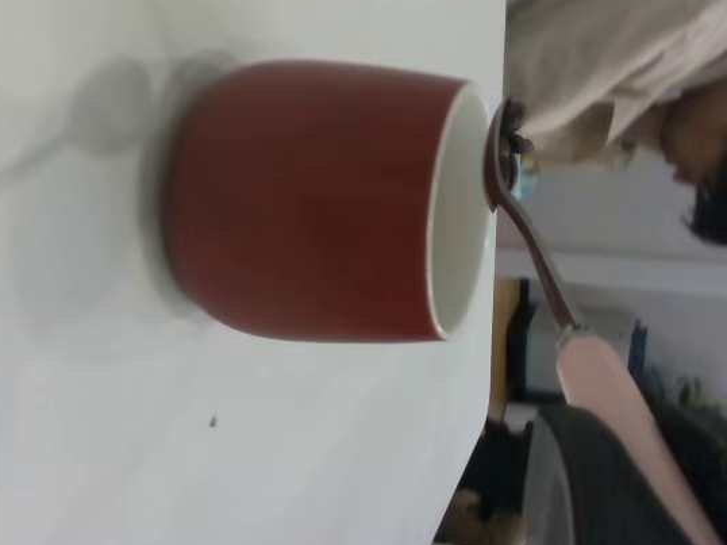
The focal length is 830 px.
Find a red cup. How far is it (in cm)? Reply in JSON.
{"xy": [326, 207], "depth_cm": 22.9}
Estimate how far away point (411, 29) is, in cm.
47.0
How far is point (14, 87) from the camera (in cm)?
20.0
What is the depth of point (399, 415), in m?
0.536
